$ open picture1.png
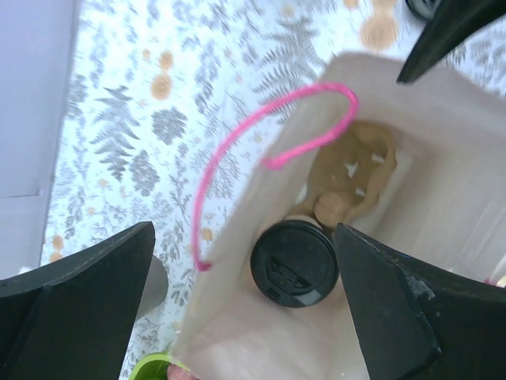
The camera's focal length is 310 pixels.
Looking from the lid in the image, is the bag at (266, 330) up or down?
down
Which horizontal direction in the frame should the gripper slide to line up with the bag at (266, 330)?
right
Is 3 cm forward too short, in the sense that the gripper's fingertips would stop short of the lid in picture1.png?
yes
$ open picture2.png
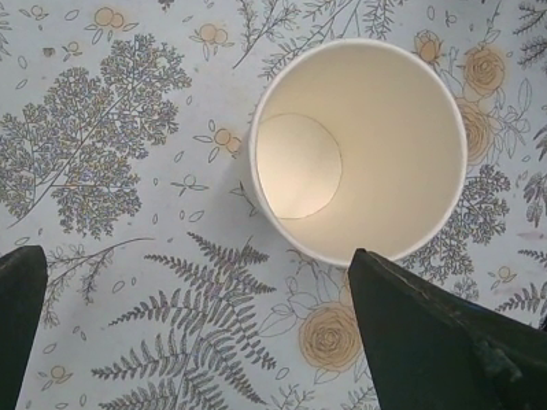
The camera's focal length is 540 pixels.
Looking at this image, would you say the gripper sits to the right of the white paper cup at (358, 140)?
no
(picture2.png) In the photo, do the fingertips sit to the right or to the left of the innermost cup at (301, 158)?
left
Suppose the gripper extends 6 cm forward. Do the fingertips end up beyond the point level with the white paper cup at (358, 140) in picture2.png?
no
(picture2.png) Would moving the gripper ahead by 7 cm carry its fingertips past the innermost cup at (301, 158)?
no
